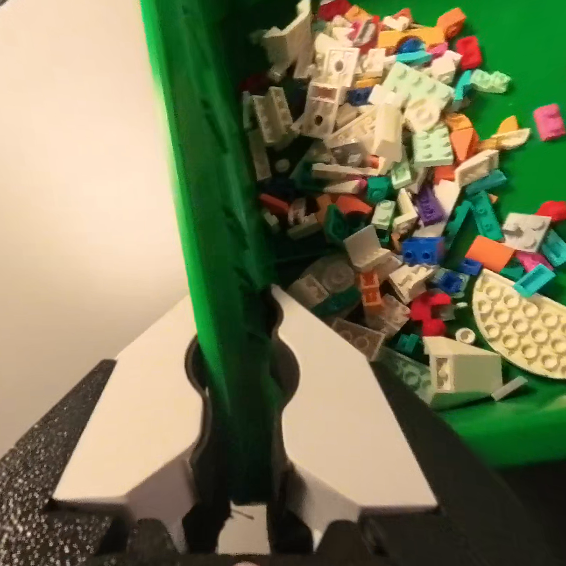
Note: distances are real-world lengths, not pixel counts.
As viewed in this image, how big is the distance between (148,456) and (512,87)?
0.784ft

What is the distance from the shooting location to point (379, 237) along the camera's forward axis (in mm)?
197

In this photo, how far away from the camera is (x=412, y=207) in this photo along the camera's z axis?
19.2cm

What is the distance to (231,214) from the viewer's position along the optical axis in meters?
0.145

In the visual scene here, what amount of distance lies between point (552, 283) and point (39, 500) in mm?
209

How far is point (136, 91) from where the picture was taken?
260 mm

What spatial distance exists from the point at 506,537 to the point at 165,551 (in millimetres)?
53

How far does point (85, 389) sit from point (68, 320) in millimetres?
165

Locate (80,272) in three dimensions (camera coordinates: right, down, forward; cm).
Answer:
(-12.9, -0.6, 22.7)

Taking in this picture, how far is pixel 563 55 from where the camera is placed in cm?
21.4

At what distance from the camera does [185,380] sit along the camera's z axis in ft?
0.277

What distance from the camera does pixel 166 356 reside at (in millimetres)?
92

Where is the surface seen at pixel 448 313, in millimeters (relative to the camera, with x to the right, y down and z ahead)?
(75, 16, 183)

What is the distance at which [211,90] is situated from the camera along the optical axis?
0.171m

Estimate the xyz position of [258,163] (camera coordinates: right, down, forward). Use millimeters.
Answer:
(-15, -63, 213)

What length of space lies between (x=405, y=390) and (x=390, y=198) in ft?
0.437

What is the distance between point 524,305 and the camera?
17.8 centimetres
